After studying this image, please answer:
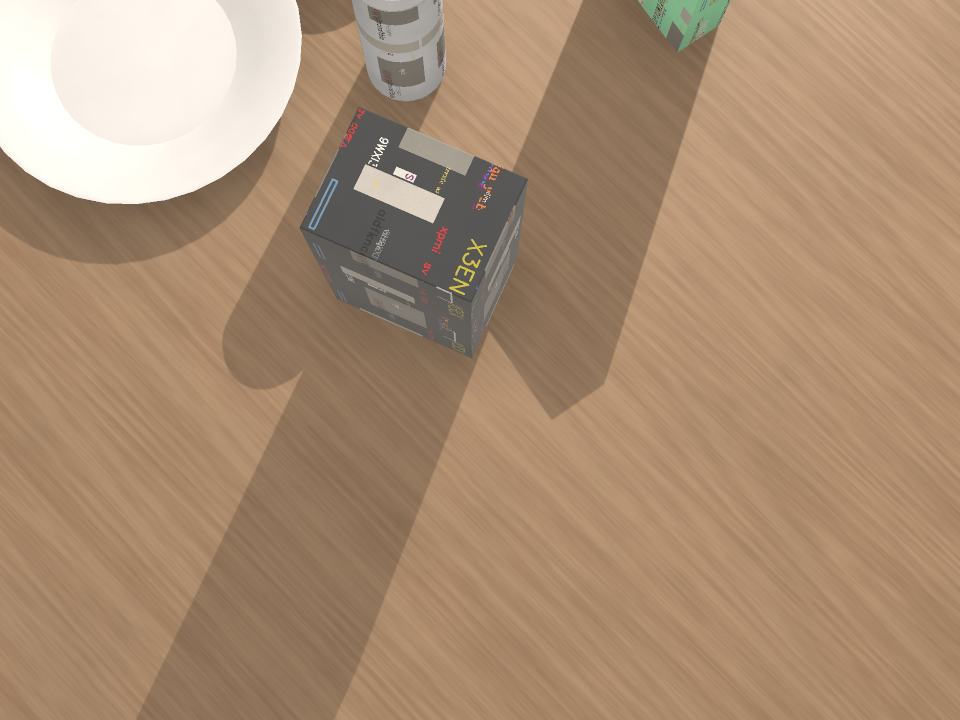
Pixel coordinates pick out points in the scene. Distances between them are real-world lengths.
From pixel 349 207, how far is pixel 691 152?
0.278 metres

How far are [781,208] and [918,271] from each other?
0.098 m

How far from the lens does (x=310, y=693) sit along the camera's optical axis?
688 mm

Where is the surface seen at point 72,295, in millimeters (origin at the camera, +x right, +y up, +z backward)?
(-264, 42, -730)

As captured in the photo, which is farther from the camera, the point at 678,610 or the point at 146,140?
the point at 146,140

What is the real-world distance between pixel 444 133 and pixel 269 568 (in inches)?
12.00

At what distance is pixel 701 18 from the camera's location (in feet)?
2.380

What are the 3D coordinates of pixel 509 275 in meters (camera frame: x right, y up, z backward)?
(0.019, 0.055, -0.734)

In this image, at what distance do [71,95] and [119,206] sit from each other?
3.28 inches

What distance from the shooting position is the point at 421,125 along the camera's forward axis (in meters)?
0.751

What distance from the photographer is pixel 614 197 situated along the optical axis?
0.743 metres

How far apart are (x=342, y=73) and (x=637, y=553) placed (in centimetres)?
37.1

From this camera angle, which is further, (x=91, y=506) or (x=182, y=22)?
(x=182, y=22)

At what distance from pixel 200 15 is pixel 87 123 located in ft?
0.345

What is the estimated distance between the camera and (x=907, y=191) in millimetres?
745

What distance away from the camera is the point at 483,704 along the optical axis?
687 millimetres

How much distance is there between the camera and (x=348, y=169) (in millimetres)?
576

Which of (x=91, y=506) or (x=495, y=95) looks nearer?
(x=91, y=506)

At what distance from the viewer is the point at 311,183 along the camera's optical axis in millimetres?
744

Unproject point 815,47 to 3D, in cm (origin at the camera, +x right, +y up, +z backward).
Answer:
(22.7, 21.2, -76.2)

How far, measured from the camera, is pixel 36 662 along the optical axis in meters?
0.690
